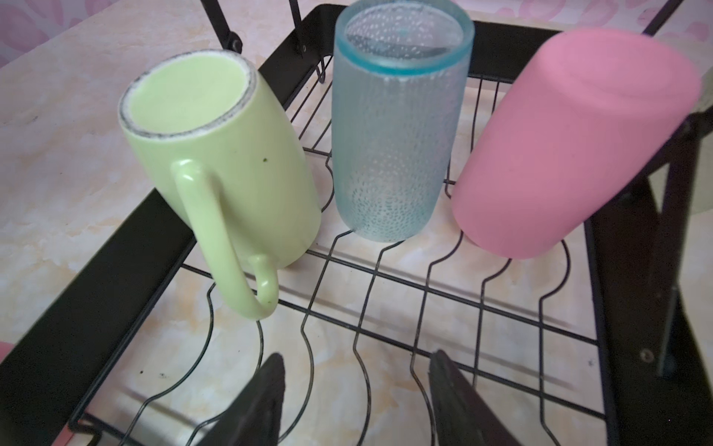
Sweeping across the picture rightward, which of the frosted teal tumbler at (389, 135) or the pink tumbler at (571, 147) gets touched first?
Answer: the frosted teal tumbler
Which way, leftward or rightward in the camera's view, must the pink tumbler at (571, 147) be slid to knock into the frosted teal tumbler at (389, 135)?
Answer: leftward
Moving the pale-green mug the least distance sideways to touch a side border, which border, right or left, would it touch?
Answer: left
Suppose I mirror this picture across its horizontal axis. Would the pale-green mug then appear on the right or left?
Answer: left
Which side of the dish rack at (97, 309) would you tap to send it toward the middle of the picture, right or left?
Answer: left
